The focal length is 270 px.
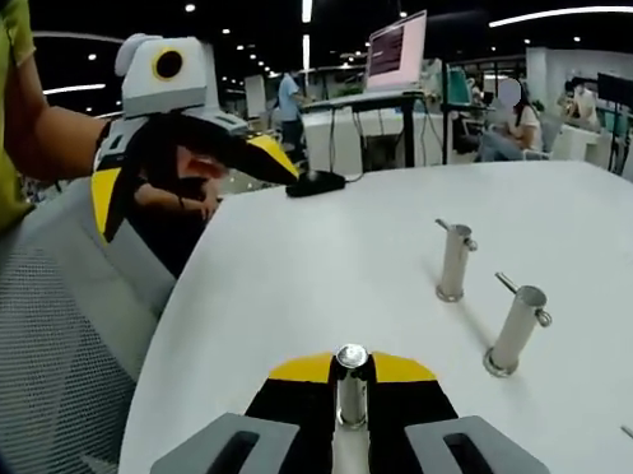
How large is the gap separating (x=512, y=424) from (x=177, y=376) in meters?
0.234

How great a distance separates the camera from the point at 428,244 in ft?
0.947

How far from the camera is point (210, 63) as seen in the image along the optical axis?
404.4 cm

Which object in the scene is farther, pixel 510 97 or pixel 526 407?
pixel 510 97

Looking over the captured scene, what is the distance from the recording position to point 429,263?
25.7 cm

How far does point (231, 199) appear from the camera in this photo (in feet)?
1.726

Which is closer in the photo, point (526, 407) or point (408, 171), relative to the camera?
point (526, 407)

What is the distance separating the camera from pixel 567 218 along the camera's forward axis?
285mm

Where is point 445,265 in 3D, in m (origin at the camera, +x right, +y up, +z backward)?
(0.103, -0.023, -0.198)

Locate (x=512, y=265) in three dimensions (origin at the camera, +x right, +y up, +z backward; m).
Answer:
(0.202, -0.030, -0.225)

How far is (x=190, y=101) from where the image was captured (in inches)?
7.48

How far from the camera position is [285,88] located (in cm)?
303.2

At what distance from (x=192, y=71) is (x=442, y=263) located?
0.294 metres

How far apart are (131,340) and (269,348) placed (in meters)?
0.158

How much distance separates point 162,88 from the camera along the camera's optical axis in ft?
0.541

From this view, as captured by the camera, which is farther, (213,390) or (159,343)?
(159,343)

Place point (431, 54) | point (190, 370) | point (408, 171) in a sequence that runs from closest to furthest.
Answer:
point (190, 370)
point (408, 171)
point (431, 54)

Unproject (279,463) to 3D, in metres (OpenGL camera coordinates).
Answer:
(-0.010, -0.049, -0.043)

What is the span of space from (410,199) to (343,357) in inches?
13.83

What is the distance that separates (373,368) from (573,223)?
1.343 ft

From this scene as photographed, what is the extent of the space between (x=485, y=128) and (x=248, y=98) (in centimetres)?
469.6

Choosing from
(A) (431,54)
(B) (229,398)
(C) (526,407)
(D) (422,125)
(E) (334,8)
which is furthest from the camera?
(E) (334,8)

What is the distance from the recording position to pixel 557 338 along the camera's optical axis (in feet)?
0.445
